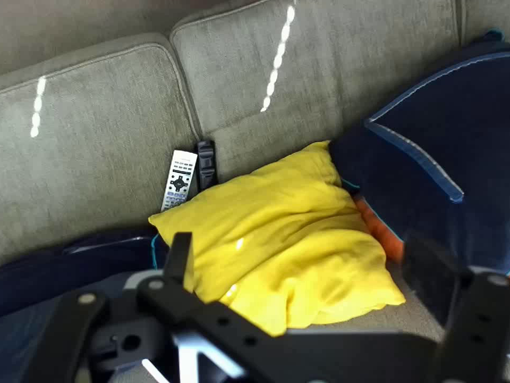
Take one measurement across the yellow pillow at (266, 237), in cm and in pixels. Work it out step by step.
Actual span ≈ 32.3 cm
Opposite edges: (240, 176), (306, 327)
Span in pixels = √((306 − 240)² + (327 − 176)²) = 165 px
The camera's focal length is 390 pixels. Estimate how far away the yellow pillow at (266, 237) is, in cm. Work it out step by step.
Depth = focal length × actual span / span in pixels = 390 × 32.3 / 165 = 76.3 cm
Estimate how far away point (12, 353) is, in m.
0.690
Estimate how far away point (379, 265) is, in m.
0.679
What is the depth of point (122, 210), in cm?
88.1
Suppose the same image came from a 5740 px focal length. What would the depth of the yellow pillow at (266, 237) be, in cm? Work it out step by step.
Depth = focal length × actual span / span in pixels = 5740 × 32.3 / 165 = 1123.6 cm
